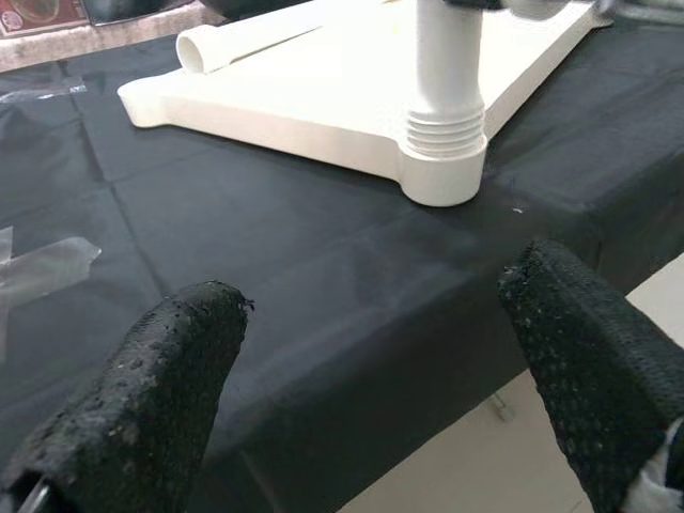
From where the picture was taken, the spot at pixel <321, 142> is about 33.9 cm away.
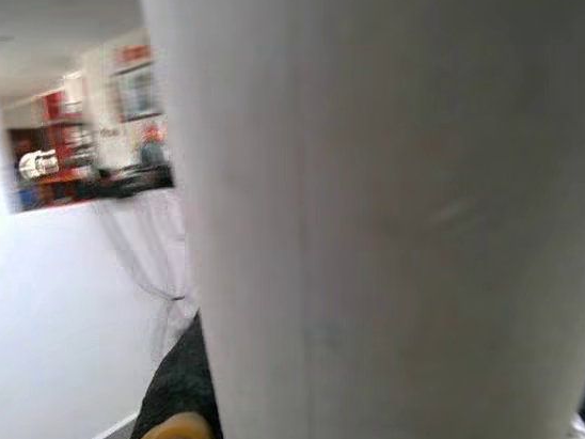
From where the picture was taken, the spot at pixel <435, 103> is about 4.2 cm away.
